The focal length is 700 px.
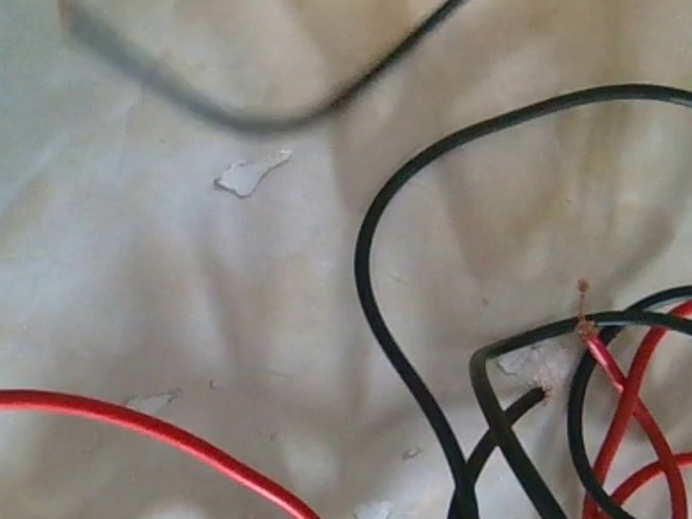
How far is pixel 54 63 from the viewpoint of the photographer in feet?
0.46

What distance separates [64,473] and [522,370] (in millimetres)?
103

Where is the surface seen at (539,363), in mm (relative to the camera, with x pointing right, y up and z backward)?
(44, -24, -164)

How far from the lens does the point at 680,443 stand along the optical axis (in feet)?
0.57

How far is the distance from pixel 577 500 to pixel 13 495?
125 mm

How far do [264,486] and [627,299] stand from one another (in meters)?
0.10

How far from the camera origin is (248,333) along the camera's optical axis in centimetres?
14.7

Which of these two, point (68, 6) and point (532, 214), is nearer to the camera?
point (68, 6)

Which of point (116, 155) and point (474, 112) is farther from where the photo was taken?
point (474, 112)

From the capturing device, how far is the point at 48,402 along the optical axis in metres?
0.12

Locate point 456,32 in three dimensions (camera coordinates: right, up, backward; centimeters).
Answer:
(2.4, 5.0, -16.4)

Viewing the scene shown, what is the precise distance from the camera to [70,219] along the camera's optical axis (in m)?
0.14

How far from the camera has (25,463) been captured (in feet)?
0.43

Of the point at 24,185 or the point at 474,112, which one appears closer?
the point at 24,185

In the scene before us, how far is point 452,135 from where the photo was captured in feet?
0.53

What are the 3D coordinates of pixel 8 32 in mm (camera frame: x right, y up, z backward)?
(-68, 46, -137)

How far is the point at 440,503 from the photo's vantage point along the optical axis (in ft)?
0.51

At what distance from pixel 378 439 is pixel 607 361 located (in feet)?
0.18

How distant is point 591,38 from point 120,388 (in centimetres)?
13.3

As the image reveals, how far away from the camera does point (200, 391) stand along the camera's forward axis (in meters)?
0.14
